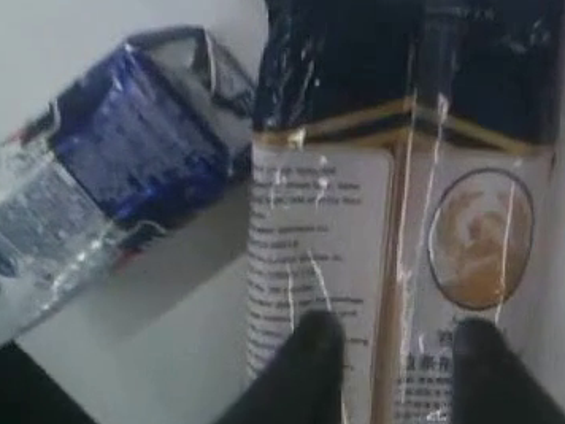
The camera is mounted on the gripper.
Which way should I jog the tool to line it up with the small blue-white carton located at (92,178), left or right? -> left
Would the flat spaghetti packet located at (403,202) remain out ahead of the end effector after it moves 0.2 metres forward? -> no
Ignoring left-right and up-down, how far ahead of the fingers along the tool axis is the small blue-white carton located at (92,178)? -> around 8.5 centimetres
